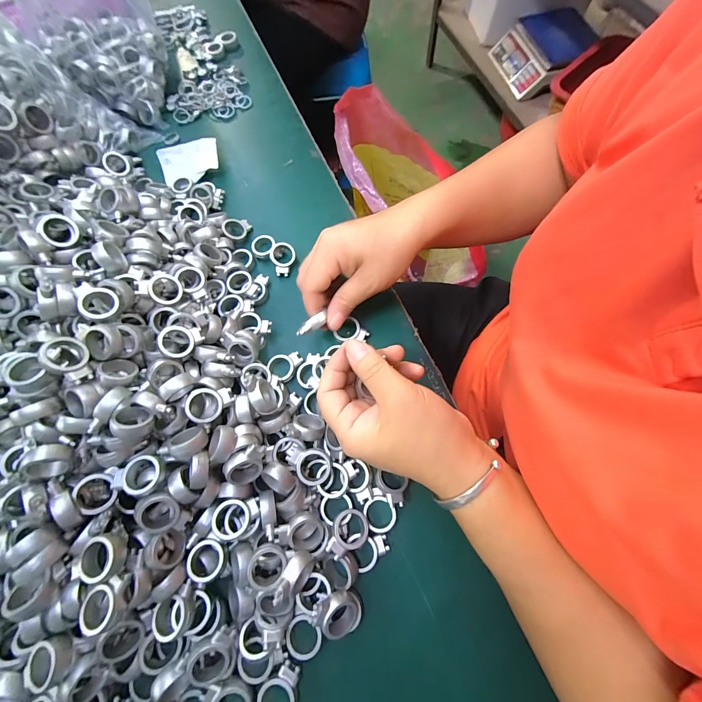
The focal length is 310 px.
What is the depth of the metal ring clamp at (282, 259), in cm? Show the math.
Edges: (283, 242), (283, 277)
True size: about 3.6 cm
Size in pixels = 277 - 242 = 35 px
Distance = focal length * true size / size in pixels = 310 * 3.6 / 35 = 31.9 cm
